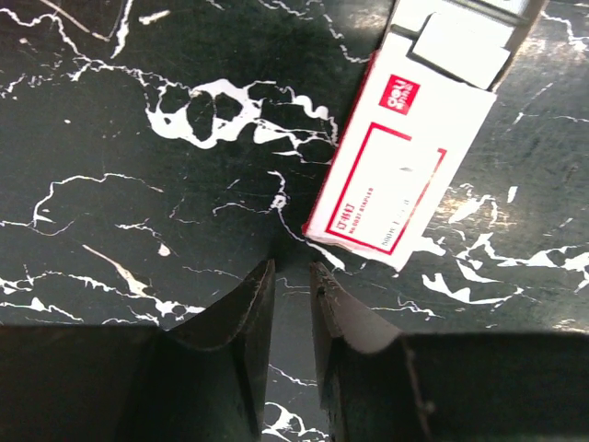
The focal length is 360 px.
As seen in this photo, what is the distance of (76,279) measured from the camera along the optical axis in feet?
0.563

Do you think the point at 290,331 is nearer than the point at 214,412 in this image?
No

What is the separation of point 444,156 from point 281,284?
0.276ft

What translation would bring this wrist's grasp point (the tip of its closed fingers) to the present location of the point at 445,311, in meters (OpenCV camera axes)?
(0.066, 0.018, 0.004)

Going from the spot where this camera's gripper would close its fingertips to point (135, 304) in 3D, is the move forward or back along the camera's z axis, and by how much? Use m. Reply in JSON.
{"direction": "forward", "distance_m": 0.024}

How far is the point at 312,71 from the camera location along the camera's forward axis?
12.2cm

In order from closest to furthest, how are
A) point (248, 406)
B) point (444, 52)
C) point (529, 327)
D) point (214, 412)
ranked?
point (214, 412), point (248, 406), point (444, 52), point (529, 327)

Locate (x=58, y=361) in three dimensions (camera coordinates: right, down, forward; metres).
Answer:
(-0.021, 0.012, 0.032)

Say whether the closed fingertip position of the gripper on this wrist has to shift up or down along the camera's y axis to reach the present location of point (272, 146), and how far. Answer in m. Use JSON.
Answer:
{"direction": "up", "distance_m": 0.048}

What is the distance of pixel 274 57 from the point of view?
122mm

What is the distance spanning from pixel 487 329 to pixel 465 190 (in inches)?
2.57

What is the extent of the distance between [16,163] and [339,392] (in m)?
0.162

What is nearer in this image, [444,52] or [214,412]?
[214,412]

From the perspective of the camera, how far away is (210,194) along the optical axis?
14.5 centimetres

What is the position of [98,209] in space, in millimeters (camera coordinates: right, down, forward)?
(-86, -6, 155)

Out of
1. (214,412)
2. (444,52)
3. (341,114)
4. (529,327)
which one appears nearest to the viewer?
(214,412)

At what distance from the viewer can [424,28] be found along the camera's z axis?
0.106 m

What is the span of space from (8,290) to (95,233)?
6.6 cm

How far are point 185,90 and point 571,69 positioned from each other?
12.9 centimetres

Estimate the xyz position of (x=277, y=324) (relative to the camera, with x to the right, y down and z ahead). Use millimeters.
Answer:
(-9, 47, 167)

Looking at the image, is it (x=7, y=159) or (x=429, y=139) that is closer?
(x=429, y=139)

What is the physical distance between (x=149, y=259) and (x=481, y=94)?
145mm

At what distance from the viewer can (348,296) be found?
104 millimetres

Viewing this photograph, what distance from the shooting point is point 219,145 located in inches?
5.38

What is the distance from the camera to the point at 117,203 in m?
0.152

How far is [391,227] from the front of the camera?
12.8 centimetres

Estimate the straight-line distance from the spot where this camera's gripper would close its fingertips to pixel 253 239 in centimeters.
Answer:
2.0
